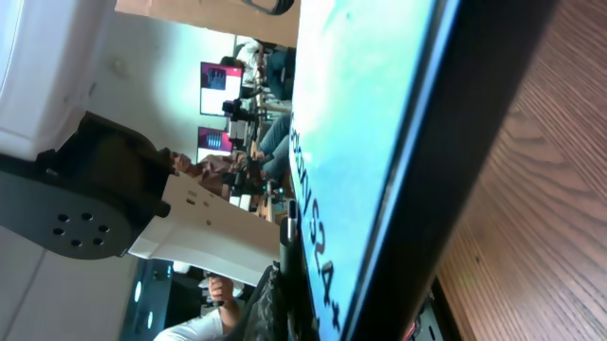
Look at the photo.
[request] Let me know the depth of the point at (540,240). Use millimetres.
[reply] 271 mm
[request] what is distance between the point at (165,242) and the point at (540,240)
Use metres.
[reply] 0.323 m
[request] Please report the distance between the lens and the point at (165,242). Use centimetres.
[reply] 24.7 cm
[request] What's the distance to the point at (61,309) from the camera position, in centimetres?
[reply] 328.6 cm
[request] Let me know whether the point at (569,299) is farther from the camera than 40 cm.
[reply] No
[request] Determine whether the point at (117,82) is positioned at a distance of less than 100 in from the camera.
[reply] No
